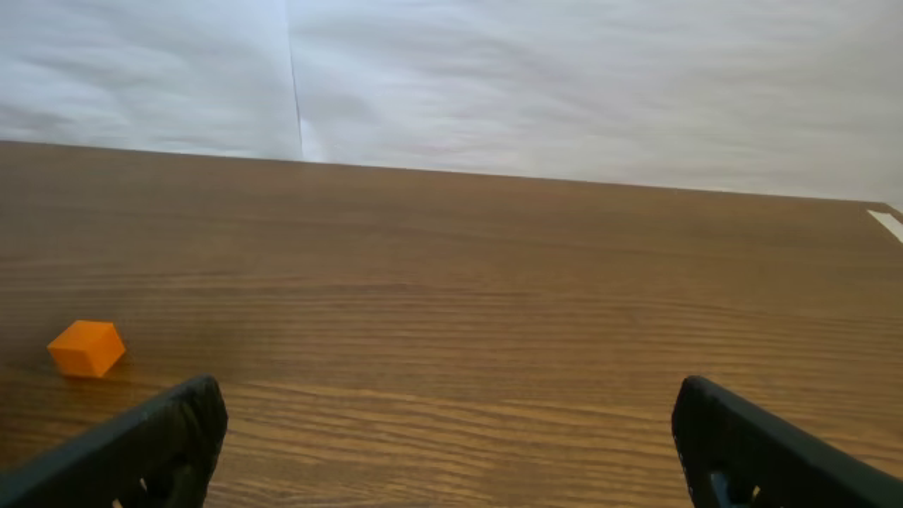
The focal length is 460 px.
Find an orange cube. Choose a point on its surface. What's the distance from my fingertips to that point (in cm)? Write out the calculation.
Where the fingertips would meet: at (450, 401), depth ≈ 9.9 cm
Orange cube: at (86, 350), depth ≈ 29.9 cm
Ahead = object depth - fingertip depth = 29.9 - 9.9 = 20.0 cm
Right of the fingertips ≈ -23.7 cm
Down from the fingertips ≈ 2.9 cm
Straight-line distance = sqrt(ahead^2 + right^2 + down^2) = sqrt(20.0^2 + (-23.7)^2 + 2.9^2) = 31.1 cm
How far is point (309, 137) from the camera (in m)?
0.62
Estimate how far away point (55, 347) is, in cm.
29.9
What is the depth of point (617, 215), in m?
0.56
